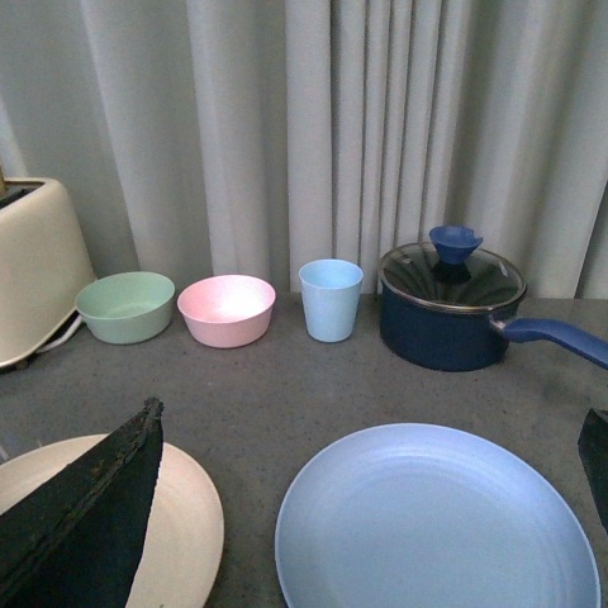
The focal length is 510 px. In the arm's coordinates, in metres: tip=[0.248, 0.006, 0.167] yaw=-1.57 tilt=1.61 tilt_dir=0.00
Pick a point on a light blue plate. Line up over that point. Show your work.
Light blue plate: at (433, 525)
Going straight down, the gripper lands: below the image
Error right in the image ≈ 0.069 m
Error up in the image ≈ 0.191 m
Image right, in the arm's axes = (cos(yaw), sin(yaw)) = (cos(-1.57), sin(-1.57)) = (0.001, -1.000)
Image up, in the arm's axes = (-sin(yaw), cos(yaw)) = (1.000, 0.001)
Move = error right · image right + error up · image up = 0.069 · (0.001, -1.000) + 0.191 · (1.000, 0.001) = (0.191, -0.069) m
New position = tip + move = (0.248, 0.006) + (0.191, -0.069) = (0.439, -0.063) m
Length of the move = √(0.191² + (-0.069)²) = 0.203 m
Lined up already (within 0.02 m)? 0.203 ≥ 0.02, so no
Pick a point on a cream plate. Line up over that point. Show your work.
Cream plate: at (180, 519)
Going straight down, the gripper lands: below the image
Error right in the image ≈ -0.125 m
Error up in the image ≈ 0.184 m
Image right, in the arm's axes = (cos(yaw), sin(yaw)) = (cos(-1.57), sin(-1.57)) = (0.001, -1.000)
Image up, in the arm's axes = (-sin(yaw), cos(yaw)) = (1.000, 0.001)
Move = error right · image right + error up · image up = -0.125 · (0.001, -1.000) + 0.184 · (1.000, 0.001) = (0.184, 0.125) m
New position = tip + move = (0.248, 0.006) + (0.184, 0.125) = (0.432, 0.131) m
Length of the move = √(0.184² + 0.125²) = 0.222 m
Lined up already (within 0.02 m)? 0.222 ≥ 0.02, so no
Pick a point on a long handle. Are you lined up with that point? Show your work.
Long handle: at (592, 354)
Going straight down, the gripper lands: below the image
Error right in the image ≈ 0.228 m
Error up in the image ≈ 0.305 m
Image right, in the arm's axes = (cos(yaw), sin(yaw)) = (cos(-1.57), sin(-1.57)) = (0.001, -1.000)
Image up, in the arm's axes = (-sin(yaw), cos(yaw)) = (1.000, 0.001)
Move = error right · image right + error up · image up = 0.228 · (0.001, -1.000) + 0.305 · (1.000, 0.001) = (0.305, -0.228) m
New position = tip + move = (0.248, 0.006) + (0.305, -0.228) = (0.553, -0.222) m
Length of the move = √(0.305² + (-0.228)²) = 0.381 m
Lined up (within 0.02 m)? 0.381 ≥ 0.02, so no
